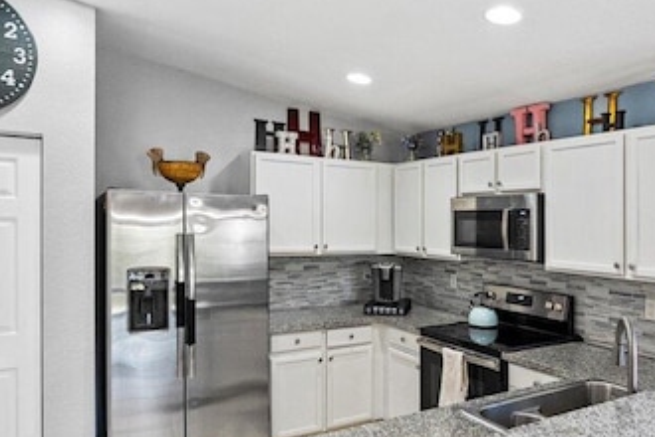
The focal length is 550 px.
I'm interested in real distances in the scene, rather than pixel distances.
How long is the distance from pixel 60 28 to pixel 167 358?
188cm

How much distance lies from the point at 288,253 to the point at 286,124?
3.52 feet

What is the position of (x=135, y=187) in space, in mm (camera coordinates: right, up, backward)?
(-1283, 211, -3988)

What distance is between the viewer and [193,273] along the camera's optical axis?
3.30 metres

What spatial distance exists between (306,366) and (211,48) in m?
2.19

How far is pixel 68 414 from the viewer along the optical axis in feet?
10.4

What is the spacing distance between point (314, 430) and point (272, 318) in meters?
0.84

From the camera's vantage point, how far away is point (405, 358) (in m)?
3.77

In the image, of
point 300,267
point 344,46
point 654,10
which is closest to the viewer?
point 654,10

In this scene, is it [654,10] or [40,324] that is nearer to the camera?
[654,10]

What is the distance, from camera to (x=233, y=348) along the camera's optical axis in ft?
11.3

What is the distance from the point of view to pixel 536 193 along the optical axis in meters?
3.12

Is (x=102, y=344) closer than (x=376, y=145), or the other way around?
(x=102, y=344)

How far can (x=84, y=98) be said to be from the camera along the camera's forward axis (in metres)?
3.20

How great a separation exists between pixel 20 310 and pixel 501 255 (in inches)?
105

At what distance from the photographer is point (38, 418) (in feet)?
10.2

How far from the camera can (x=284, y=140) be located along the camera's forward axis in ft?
13.8

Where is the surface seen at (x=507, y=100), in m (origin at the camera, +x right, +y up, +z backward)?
(1.18, 0.77, -3.45)

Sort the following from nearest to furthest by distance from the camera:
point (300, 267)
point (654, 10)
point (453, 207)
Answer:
point (654, 10) → point (453, 207) → point (300, 267)

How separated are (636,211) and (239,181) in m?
2.82

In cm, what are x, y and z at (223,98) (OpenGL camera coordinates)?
(-75, 90, -426)

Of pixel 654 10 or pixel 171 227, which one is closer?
pixel 654 10

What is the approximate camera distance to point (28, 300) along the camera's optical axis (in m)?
3.10
